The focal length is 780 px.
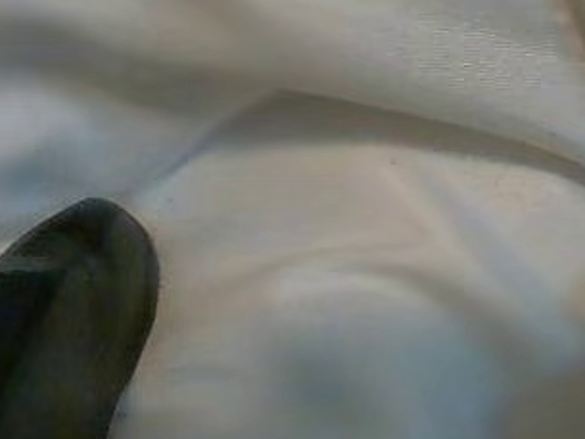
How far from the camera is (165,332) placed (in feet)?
0.321

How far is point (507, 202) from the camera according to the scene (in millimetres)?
98

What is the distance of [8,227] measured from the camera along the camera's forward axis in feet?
0.329

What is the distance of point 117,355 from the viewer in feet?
0.290

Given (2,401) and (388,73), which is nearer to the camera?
(2,401)

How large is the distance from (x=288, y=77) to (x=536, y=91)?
30mm

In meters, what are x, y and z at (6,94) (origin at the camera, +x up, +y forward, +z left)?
(0.015, 0.094, 0.034)

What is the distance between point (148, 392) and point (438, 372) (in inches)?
1.36

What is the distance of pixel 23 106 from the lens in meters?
0.095

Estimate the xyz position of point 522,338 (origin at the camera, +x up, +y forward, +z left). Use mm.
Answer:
(-15, 95, -28)

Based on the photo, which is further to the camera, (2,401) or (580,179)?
(580,179)

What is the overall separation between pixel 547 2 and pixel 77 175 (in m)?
0.061

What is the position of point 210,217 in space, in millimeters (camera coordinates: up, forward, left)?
(0, 102, 11)

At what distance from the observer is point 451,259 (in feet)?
0.324

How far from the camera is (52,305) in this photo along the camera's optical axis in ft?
0.262

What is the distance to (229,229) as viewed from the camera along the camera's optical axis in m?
0.102

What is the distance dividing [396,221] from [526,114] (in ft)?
0.070

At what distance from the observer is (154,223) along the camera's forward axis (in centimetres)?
10.3

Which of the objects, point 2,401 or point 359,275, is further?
point 359,275
